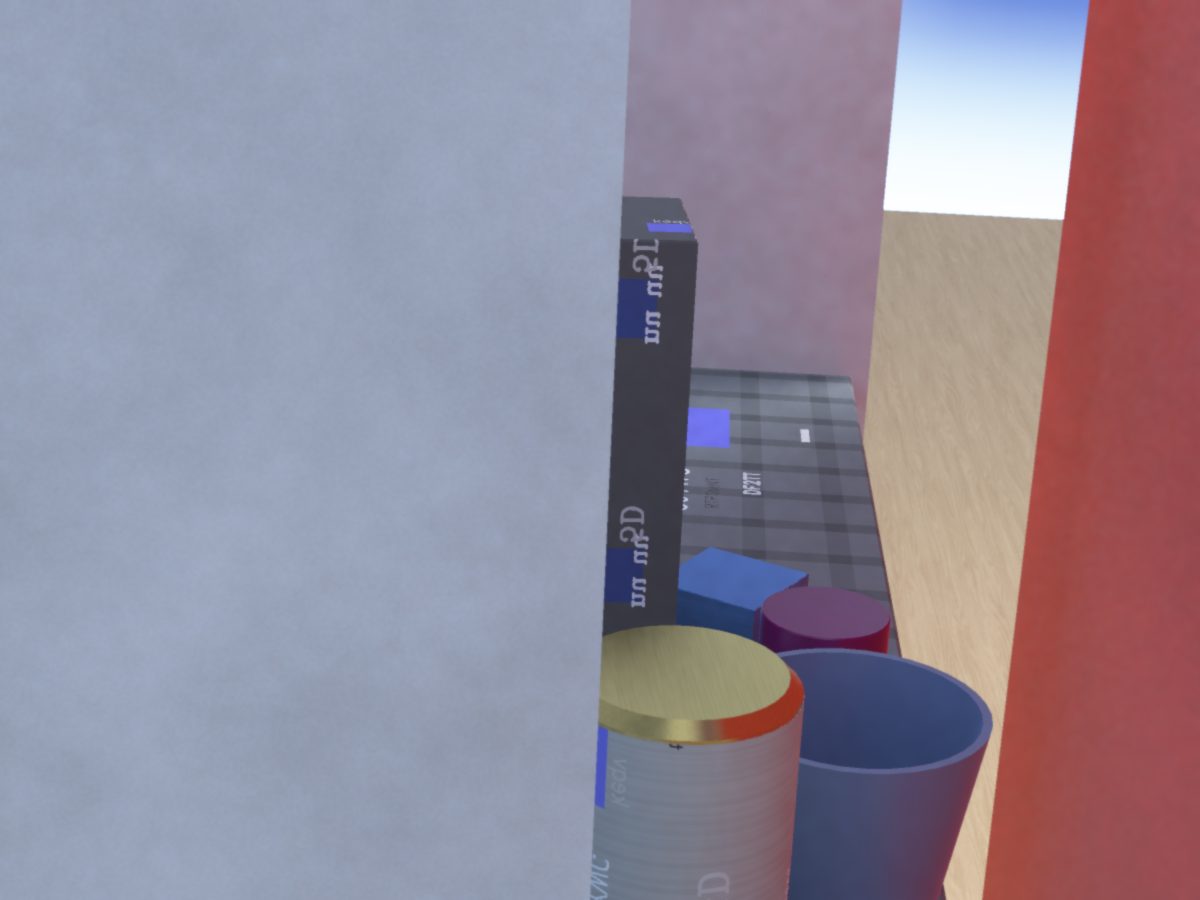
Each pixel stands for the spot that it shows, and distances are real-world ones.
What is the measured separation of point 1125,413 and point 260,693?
65.2 centimetres

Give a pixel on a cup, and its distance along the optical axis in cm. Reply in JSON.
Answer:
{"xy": [881, 809], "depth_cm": 60.8}

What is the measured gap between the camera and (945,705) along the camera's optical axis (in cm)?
66.3

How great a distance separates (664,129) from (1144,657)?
0.428 metres

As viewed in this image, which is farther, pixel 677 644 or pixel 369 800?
pixel 677 644

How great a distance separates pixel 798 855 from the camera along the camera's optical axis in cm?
62.2

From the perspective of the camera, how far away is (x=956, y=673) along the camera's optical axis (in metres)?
2.604

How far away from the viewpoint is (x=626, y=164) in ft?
3.893

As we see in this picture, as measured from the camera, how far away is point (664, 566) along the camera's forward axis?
72.4 cm

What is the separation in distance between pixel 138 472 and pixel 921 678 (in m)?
0.329

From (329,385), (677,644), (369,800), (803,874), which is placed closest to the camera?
(329,385)

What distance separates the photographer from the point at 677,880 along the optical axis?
53.7cm

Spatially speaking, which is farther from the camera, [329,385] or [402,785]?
[402,785]

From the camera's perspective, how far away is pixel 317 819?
17.74 inches

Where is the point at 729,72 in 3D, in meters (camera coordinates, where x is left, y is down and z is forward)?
(-0.073, -0.214, 1.166)

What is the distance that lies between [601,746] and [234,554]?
142 millimetres

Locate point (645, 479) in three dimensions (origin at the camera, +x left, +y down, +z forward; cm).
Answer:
(-1.6, 1.0, 71.3)

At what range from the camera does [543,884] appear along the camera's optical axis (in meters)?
0.466
